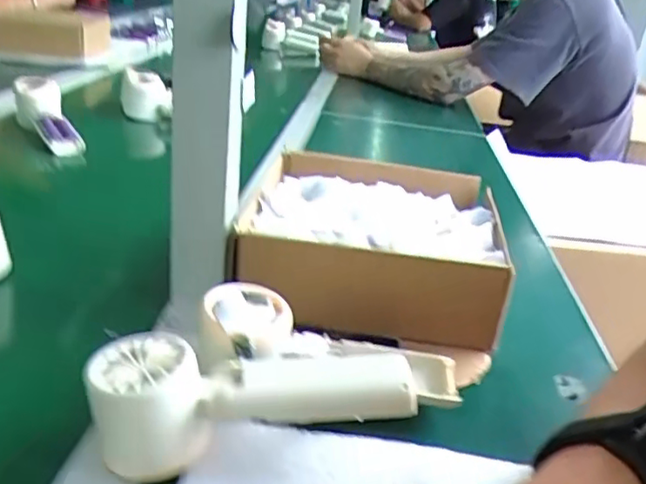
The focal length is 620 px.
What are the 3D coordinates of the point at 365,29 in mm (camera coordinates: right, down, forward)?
(163, -819, 2398)

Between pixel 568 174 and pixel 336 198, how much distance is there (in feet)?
2.816

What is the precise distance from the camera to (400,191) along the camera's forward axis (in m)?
0.607

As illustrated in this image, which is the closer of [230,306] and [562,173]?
[230,306]

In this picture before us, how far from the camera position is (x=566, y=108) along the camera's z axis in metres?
1.330

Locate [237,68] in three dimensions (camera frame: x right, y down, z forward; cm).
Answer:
(-6.0, -12.1, 43.5)

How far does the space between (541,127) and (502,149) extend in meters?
0.177

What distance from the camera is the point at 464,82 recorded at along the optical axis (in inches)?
50.59

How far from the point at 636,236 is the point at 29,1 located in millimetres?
1383

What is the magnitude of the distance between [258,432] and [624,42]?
1296 millimetres

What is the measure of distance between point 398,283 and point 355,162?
213 millimetres

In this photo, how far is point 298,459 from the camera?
1.088 ft

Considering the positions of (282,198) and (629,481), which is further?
(282,198)

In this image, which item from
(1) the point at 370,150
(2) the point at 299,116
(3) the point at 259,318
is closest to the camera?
(3) the point at 259,318

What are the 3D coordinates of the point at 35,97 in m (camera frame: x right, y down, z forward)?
(-0.374, -0.188, 0.810)

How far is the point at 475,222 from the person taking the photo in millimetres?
533

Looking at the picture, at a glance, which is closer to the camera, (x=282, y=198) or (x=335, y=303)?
(x=335, y=303)

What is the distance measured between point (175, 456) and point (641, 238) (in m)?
1.151

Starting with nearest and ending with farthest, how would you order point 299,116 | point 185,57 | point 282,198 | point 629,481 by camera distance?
point 629,481 → point 185,57 → point 282,198 → point 299,116

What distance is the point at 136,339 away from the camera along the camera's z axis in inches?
13.23

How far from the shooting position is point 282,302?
39.0cm

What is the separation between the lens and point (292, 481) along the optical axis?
32.0 cm

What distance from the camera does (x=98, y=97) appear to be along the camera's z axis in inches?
45.52
